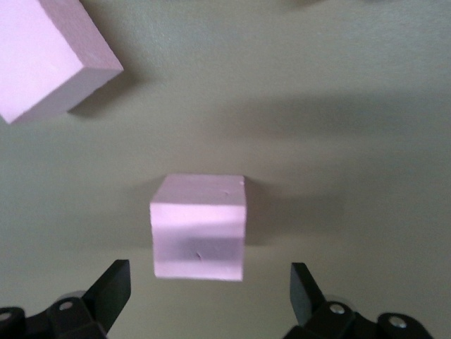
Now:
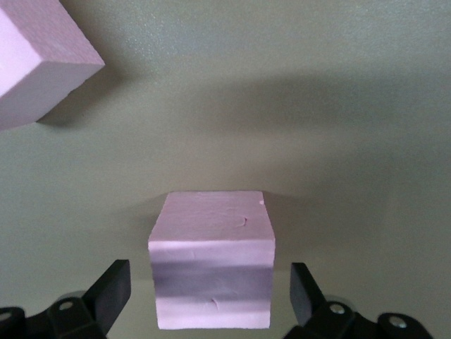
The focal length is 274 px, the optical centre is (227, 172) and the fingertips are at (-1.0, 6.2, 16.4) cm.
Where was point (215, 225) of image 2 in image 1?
[203, 196]
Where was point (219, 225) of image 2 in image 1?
[205, 196]
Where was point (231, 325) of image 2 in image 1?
[212, 277]
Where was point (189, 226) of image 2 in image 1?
[182, 195]
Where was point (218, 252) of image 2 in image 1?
[203, 214]
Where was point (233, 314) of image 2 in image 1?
[213, 266]
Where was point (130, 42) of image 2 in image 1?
[144, 53]
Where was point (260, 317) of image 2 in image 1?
[234, 270]
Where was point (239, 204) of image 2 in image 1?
[223, 183]
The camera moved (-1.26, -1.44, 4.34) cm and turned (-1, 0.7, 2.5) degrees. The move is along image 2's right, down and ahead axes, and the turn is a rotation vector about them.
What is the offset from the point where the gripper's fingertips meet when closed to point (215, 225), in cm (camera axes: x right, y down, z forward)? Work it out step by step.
Same point in image 1: (203, 196)
Lens distortion: small
Corrected for the turn = (203, 196) rotated by (1, -0.7, -2.5) degrees = (201, 192)
Parallax in y = 192 - 225 = -33 px
Pixels from centre = 192 - 172 = 20 px
Depth = (focal length * move down - pixels from centre * move ahead) / parallax = (274 * (-1.44) - 20 * 4.34) / (-33) = (-394.56 - 86.8) / (-33) = -481.36 / (-33) = 14.6 cm
Right of the camera = (x - centre x) * depth / focal length = (215 - 227) * 14.6 / 274 = -0.6 cm
Down from the camera = (y - centre y) * depth / focal length = (225 - 172) * 14.6 / 274 = 2.8 cm
From the fingertips = (right, down, depth) - fingertips = (-0.6, 2.8, 14.6) - (-1.0, 6.2, 16.4) = (0.4, -3.4, -1.8) cm
If I closed now, would that point be between the fingertips? no
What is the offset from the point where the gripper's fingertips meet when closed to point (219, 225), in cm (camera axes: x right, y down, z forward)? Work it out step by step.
Same point in image 1: (205, 196)
Lens distortion: small
Corrected for the turn = (205, 196) rotated by (1, -0.7, -2.5) degrees = (203, 192)
Parallax in y = 192 - 225 = -33 px
Pixels from centre = 192 - 172 = 20 px
Depth = (focal length * move down - pixels from centre * move ahead) / parallax = (274 * (-1.44) - 20 * 4.34) / (-33) = (-394.56 - 86.8) / (-33) = -481.36 / (-33) = 14.6 cm
Right of the camera = (x - centre x) * depth / focal length = (219 - 227) * 14.6 / 274 = -0.4 cm
Down from the camera = (y - centre y) * depth / focal length = (225 - 172) * 14.6 / 274 = 2.8 cm
From the fingertips = (right, down, depth) - fingertips = (-0.4, 2.8, 14.6) - (-1.0, 6.2, 16.4) = (0.6, -3.4, -1.8) cm
If I closed now, would that point be between the fingertips? no
